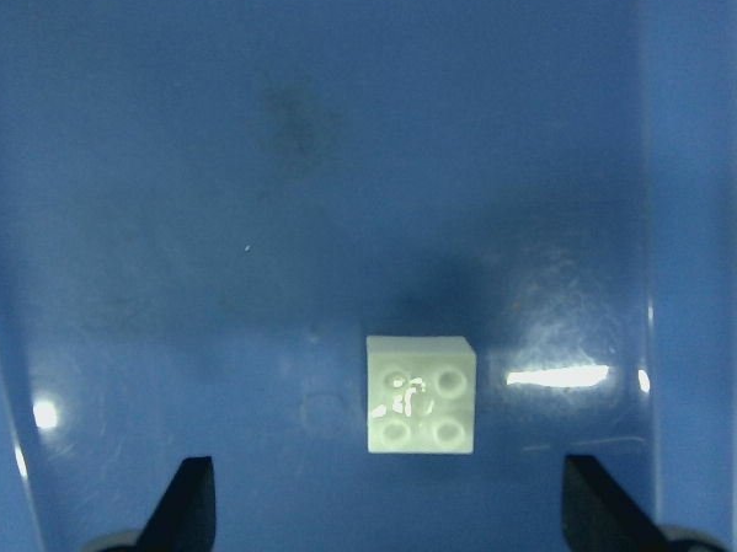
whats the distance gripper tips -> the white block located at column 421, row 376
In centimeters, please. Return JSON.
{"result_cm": 3}
